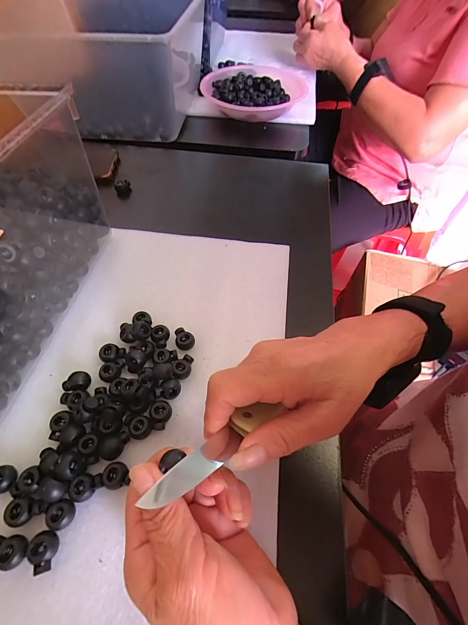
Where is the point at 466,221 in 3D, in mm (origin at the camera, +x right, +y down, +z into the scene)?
(1265, -496, 1592)

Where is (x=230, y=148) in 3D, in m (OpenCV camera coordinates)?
(-0.006, -0.341, 0.611)

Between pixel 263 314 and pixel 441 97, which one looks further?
pixel 441 97

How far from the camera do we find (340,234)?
0.939m

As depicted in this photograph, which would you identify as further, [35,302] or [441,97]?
[441,97]

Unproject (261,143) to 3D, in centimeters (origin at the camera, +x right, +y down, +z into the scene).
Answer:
(5.8, -36.2, 63.0)

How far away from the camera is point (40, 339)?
0.295 metres

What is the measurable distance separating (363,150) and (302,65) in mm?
343

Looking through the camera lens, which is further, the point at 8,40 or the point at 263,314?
the point at 8,40

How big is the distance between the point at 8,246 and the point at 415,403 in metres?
0.447

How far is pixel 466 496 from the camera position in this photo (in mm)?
212

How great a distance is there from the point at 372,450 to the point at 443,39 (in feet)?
3.397

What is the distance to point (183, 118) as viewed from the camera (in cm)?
68.0

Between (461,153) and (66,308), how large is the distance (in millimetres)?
1140

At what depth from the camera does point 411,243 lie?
113.3 centimetres

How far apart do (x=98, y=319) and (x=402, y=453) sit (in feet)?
1.239

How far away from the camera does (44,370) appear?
0.291 meters

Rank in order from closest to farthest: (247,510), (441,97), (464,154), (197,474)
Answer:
(197,474)
(247,510)
(441,97)
(464,154)

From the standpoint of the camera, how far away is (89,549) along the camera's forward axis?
0.212 m

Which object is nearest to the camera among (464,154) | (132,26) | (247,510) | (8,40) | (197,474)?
(197,474)

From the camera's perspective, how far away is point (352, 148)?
107.4cm

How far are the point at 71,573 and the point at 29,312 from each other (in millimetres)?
209

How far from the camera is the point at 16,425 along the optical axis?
263 mm
